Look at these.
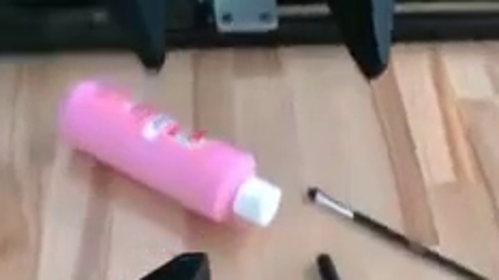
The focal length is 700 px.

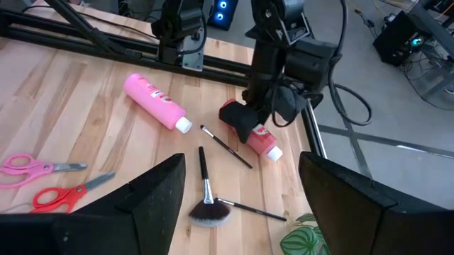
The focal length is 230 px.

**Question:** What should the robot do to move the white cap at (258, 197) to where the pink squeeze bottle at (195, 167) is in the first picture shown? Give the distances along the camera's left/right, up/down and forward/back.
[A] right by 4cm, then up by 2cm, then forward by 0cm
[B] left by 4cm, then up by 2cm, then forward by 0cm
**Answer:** B

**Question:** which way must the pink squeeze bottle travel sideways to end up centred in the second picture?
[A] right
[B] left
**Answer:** A

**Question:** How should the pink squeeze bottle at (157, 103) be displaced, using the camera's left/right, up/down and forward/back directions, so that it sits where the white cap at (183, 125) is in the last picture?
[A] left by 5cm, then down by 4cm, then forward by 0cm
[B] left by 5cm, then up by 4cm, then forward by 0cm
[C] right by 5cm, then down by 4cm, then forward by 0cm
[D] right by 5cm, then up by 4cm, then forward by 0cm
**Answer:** C

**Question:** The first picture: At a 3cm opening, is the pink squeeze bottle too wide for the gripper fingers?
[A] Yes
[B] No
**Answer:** A

